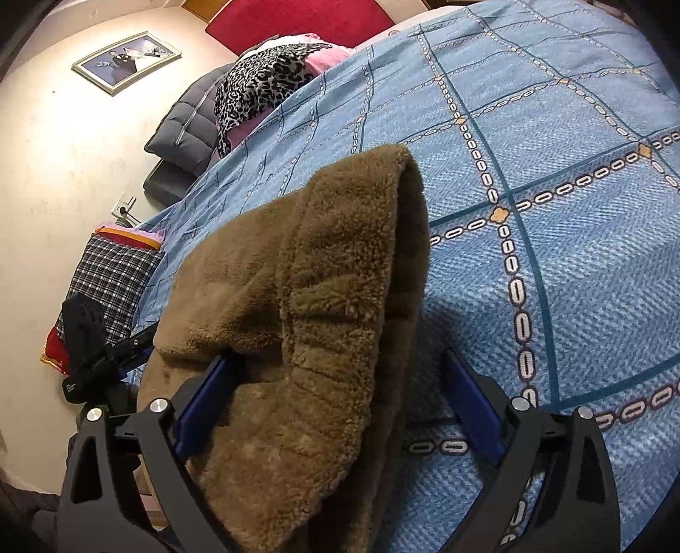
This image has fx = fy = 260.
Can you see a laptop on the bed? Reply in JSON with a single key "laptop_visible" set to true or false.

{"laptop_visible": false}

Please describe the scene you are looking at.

I am looking at a bed covered with a blue patterned sheet, with a folded fuzzy brown fabric item close to my gripper. Farther back there are a grey puffy item, a leopard-print cloth and something red, and a framed picture hangs on the pale wall. A black-and-white checked cushion-like item is off to the left.

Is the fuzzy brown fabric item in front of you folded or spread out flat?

It is folded.

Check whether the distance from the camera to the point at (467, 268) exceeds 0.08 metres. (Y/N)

Y

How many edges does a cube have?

Twelve edges

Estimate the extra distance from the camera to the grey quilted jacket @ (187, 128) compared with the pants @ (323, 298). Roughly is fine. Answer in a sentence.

The front-to-back separation from the pants @ (323, 298) back to the grey quilted jacket @ (187, 128) is 1.14 metres.

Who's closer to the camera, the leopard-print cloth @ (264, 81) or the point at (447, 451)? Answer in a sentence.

From the camera's viewpoint, the closer of the leopard-print cloth @ (264, 81) and the point at (447, 451) is the point at (447, 451).

